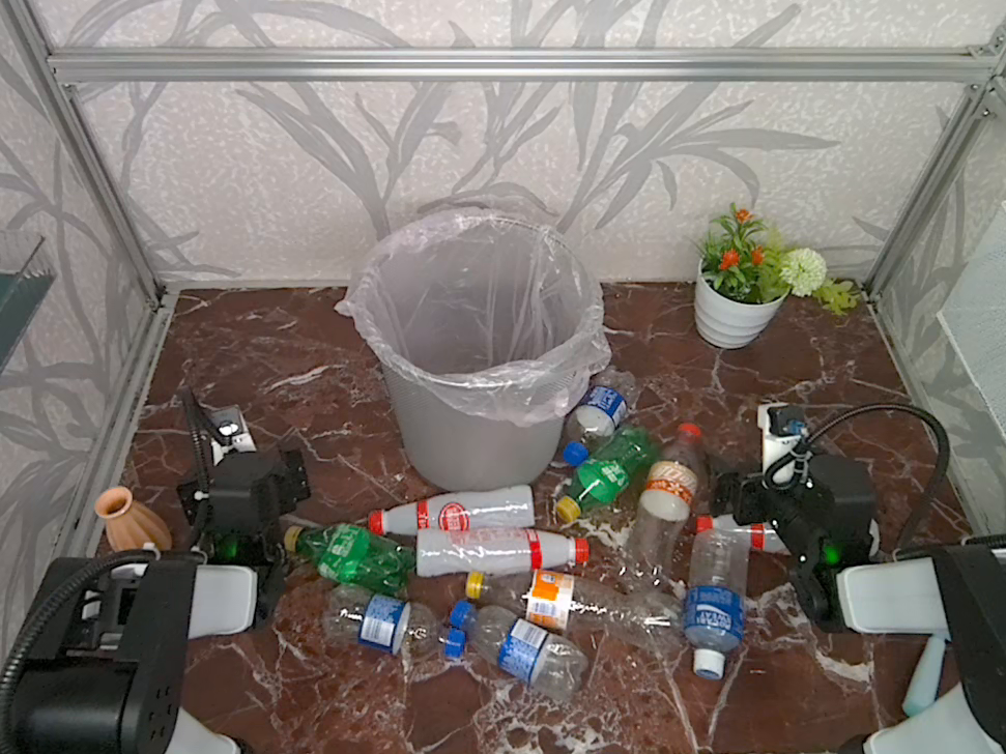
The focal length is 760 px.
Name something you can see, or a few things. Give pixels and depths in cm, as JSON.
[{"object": "clear bottle red cap", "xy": [669, 492], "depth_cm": 93.3}, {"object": "white bottle red cap", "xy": [513, 506], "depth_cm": 91.7}, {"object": "potted plant white pot", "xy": [723, 322], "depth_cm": 109.4}, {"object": "grey mesh waste bin", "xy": [446, 436], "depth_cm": 91.8}]
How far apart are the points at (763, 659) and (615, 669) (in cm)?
16.8
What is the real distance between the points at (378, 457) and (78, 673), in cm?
57.8
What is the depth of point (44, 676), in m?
0.463
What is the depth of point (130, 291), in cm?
122.8
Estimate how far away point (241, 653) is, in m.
0.867
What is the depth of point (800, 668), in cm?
85.7
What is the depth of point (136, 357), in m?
1.206
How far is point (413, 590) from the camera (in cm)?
91.1
